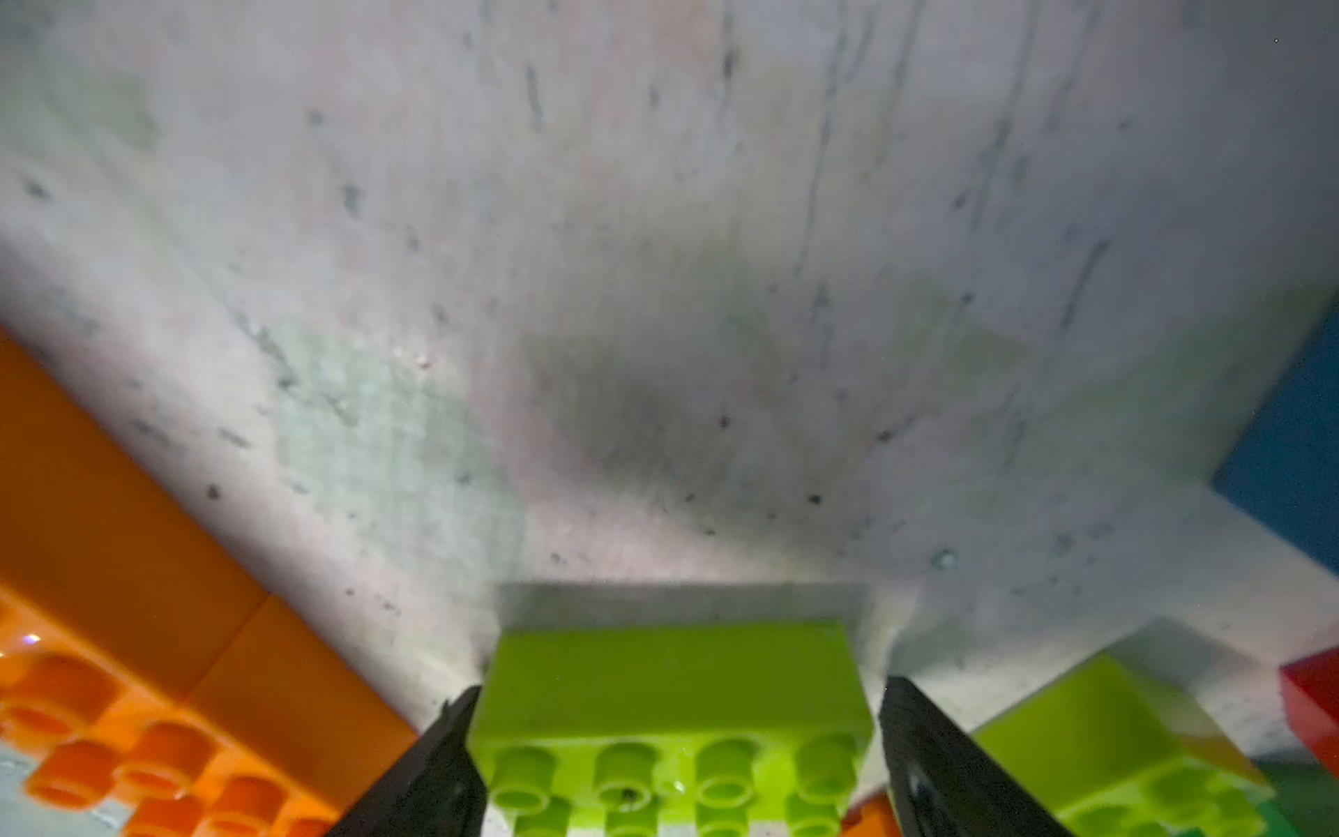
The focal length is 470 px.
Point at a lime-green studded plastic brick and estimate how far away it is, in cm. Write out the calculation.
Position in the image: (708, 727)
Endpoints: (470, 730), (872, 730)
Apparent size = 872 - 470 = 402 px
True size ~ 6.3 cm
Distance = focal length * true size / apparent size = 470 * 6.3 / 402 = 7.4 cm
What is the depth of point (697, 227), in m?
0.053
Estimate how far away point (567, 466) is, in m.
0.070
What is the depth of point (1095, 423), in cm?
6.7
